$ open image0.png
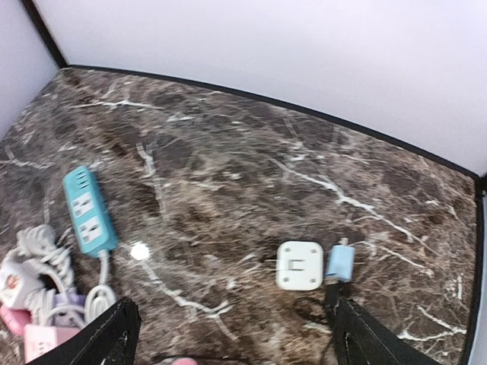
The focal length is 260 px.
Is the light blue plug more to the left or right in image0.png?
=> Left
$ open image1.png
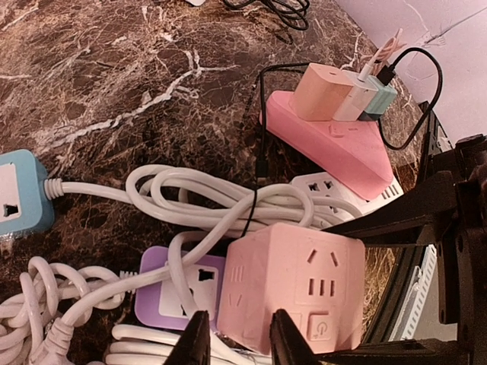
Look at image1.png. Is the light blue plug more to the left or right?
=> Left
